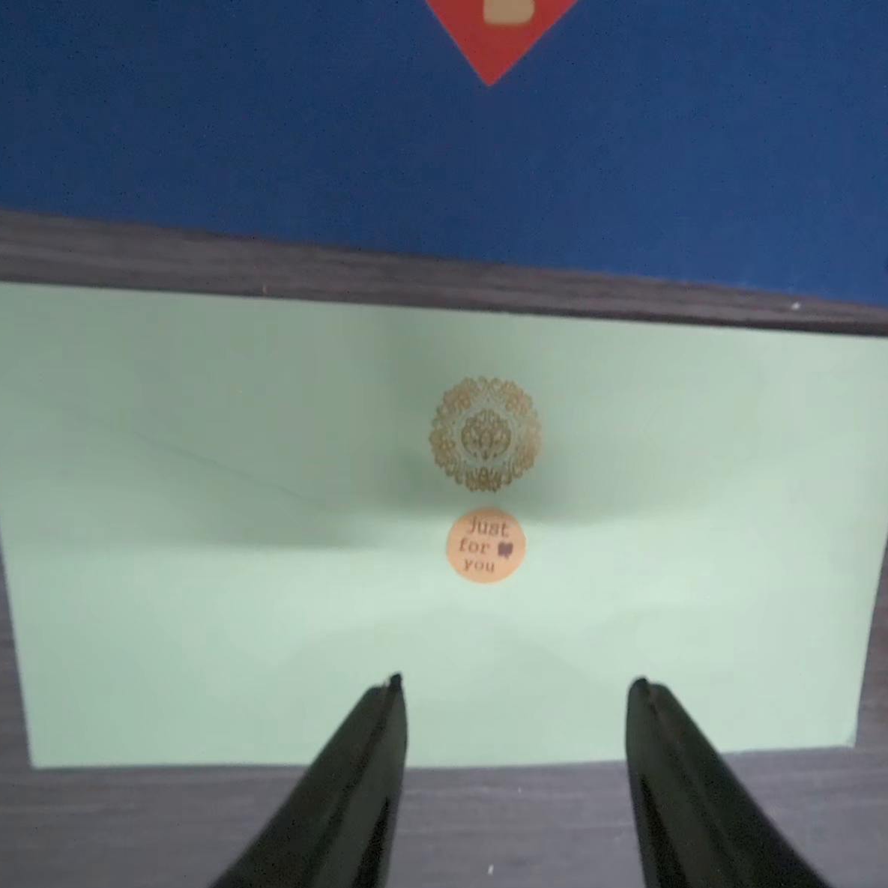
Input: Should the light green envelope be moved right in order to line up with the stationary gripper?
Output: yes
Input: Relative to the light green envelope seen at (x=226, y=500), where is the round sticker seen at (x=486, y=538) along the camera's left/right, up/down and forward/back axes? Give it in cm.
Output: right 6.0 centimetres, then down 1.0 centimetres, then forward 0.8 centimetres
